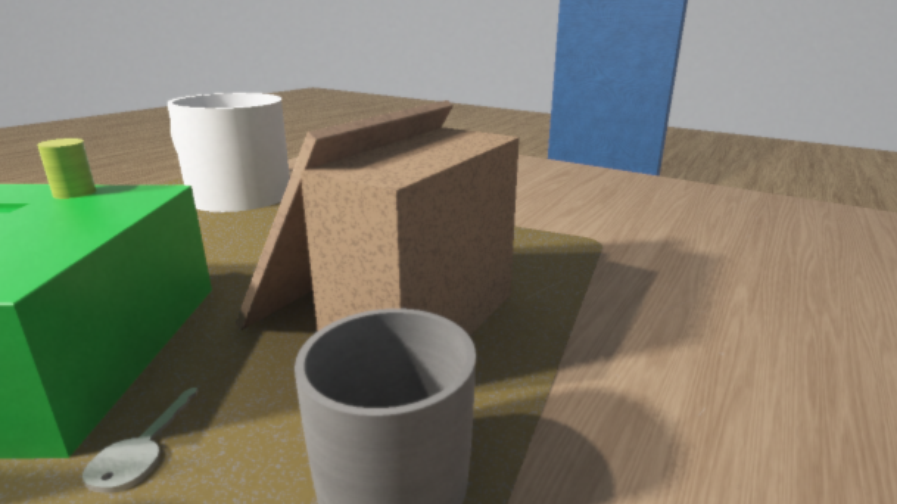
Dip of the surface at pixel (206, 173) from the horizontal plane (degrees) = 89
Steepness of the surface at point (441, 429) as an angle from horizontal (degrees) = 89
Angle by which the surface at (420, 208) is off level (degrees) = 90
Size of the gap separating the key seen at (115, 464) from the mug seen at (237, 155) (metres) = 0.256
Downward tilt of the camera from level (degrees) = 24
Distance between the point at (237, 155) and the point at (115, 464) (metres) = 0.303
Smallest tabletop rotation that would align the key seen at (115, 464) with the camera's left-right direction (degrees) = 79
